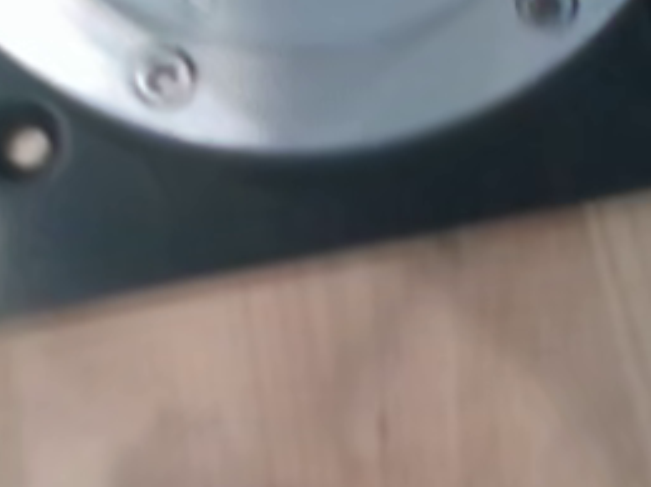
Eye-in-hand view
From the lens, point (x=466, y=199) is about 8.0 inches away.
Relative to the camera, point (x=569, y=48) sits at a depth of 8.0 inches.
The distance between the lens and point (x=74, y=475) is 8.5 inches.
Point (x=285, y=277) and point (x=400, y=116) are 1.3 inches apart.
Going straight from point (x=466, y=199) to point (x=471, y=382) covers 1.1 inches.
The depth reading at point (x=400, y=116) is 7.9 inches.
